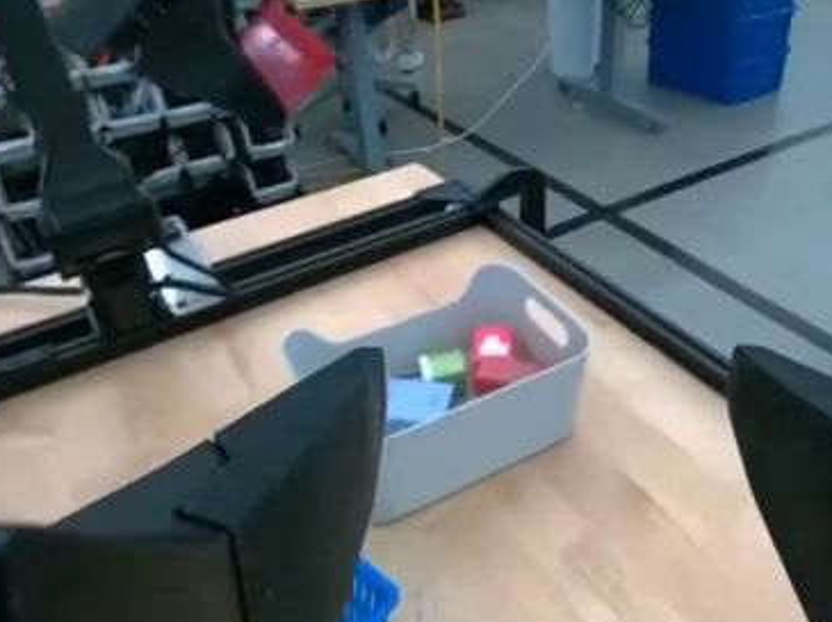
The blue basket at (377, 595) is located 332 millimeters from the end effector's fingertips.
